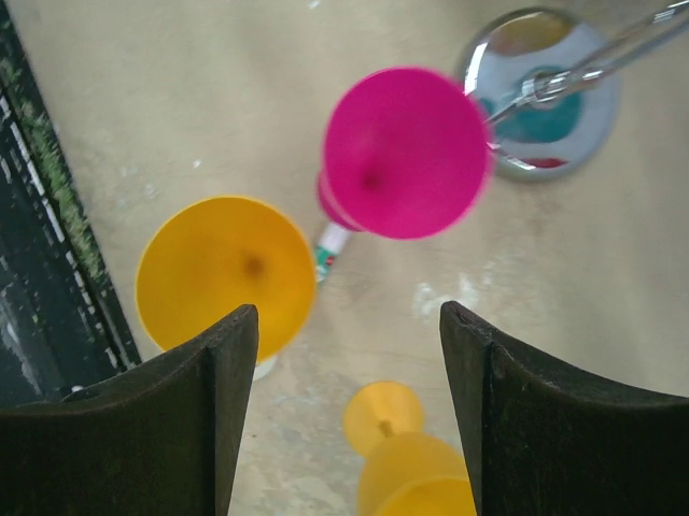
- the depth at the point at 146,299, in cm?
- 19.6 centimeters
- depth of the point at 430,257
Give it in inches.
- 14.8 inches
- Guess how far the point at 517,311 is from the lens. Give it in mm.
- 388 millimeters
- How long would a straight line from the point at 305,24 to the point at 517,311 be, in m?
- 0.313 meters
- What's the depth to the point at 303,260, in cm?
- 21.1 centimeters
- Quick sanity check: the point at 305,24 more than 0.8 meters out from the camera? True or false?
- False
